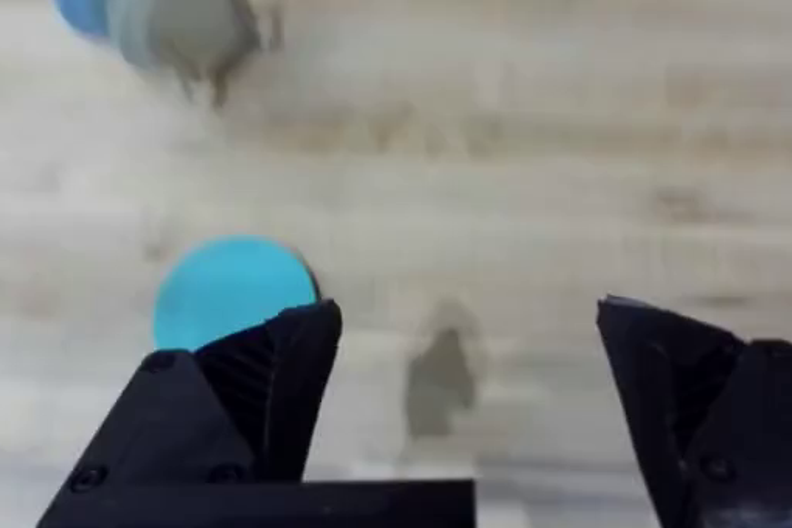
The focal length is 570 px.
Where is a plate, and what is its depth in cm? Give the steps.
Location: (227, 291)
Edges: (154, 314), (298, 257)
Size in the image = sqrt((298 - 154)^2 + (314 - 257)^2) = 155 px
True size ≈ 10.8 cm
Distance from the camera = focal length * true size / size in the image = 570 * 10.8 / 155 = 39.7 cm
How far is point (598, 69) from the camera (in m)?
0.442
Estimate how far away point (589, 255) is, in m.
0.408
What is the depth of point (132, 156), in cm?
43.4
